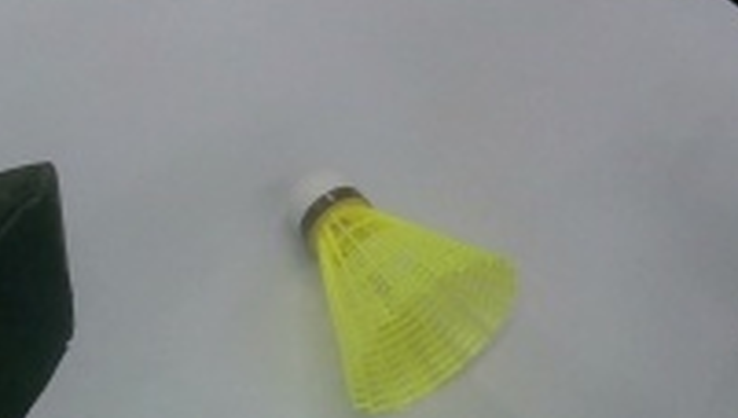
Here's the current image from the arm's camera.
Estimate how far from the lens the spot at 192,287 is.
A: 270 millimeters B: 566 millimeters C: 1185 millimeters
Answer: A
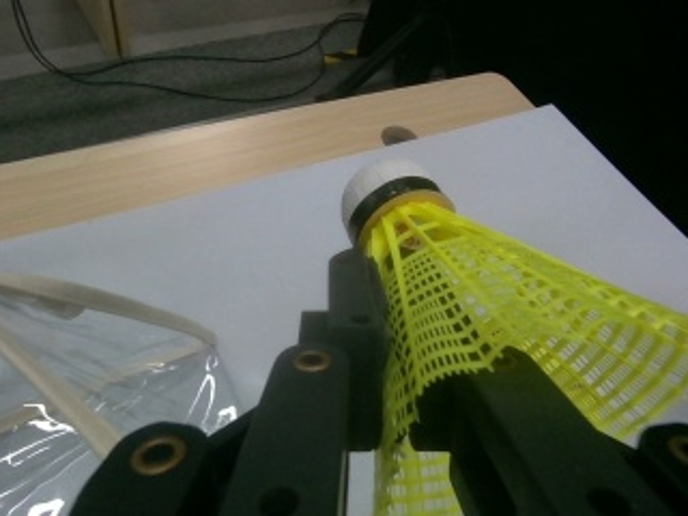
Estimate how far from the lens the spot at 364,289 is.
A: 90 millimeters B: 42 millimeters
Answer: A
